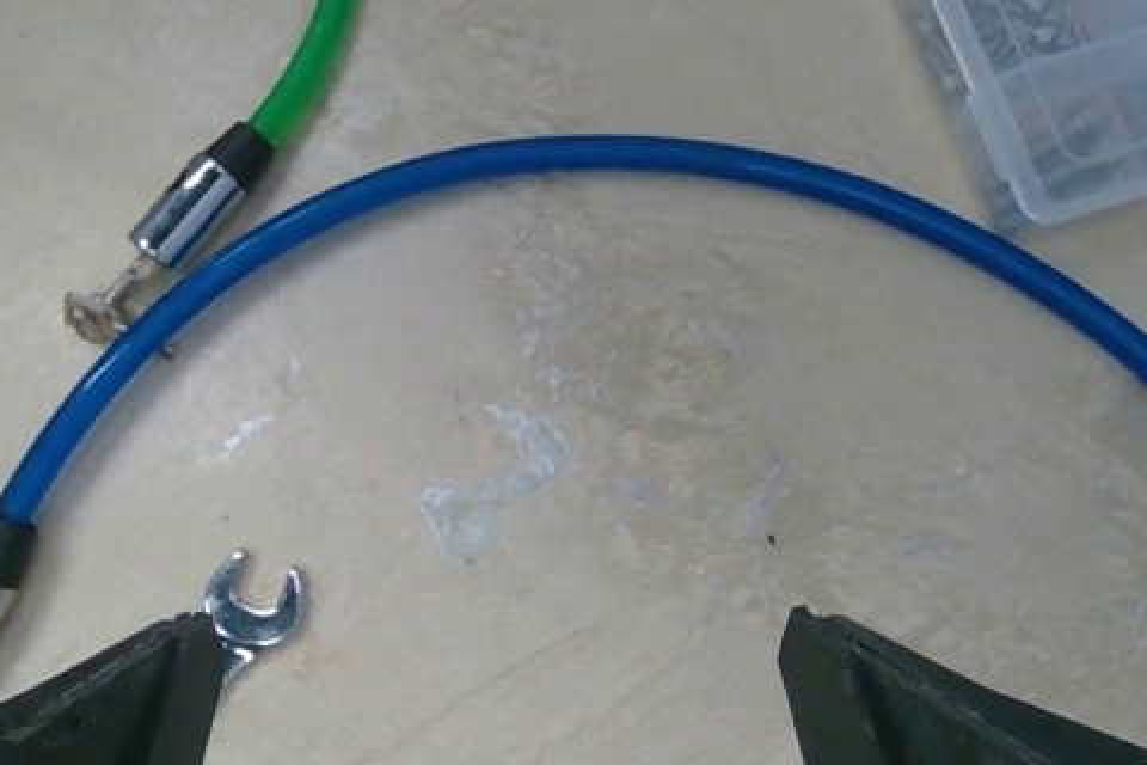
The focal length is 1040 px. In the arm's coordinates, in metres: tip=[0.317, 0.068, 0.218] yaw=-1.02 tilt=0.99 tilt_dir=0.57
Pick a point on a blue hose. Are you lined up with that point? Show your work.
Blue hose: pixel (569, 151)
Going straight down, the gripper lands at: (529, 597)
Gap right in the image ≈ 0.016 m
Gap up in the image ≈ 0.157 m
Image right, in the arm's axes = (cos(yaw), sin(yaw)) = (cos(-1.02), sin(-1.02)) = (0.523, -0.852)
Image up, in the arm's axes = (-sin(yaw), cos(yaw)) = (0.852, 0.523)
Move = gap right · image right + gap up · image up = 0.016 · (0.523, -0.852) + 0.157 · (0.852, 0.523) = (0.142, 0.068) m
New position = tip + move = (0.317, 0.068) + (0.142, 0.068) = (0.459, 0.136) m
Distance to move = √(0.142² + 0.068²) = 0.157 m
Lined up (within 0.02 m)? 0.157 ≥ 0.02, so no
